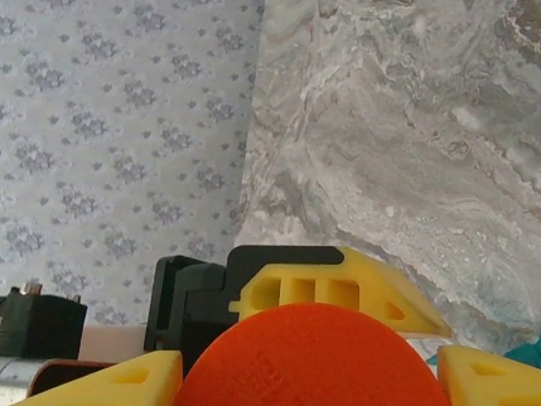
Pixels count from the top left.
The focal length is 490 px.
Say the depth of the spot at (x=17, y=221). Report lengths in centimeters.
70.6 cm
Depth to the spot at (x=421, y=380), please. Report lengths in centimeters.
7.8 cm
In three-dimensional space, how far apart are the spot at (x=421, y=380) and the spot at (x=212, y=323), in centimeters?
9.5 cm
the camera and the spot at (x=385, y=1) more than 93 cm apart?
no
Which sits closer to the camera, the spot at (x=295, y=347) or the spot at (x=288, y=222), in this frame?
the spot at (x=295, y=347)
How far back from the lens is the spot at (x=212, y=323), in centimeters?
16.1 cm
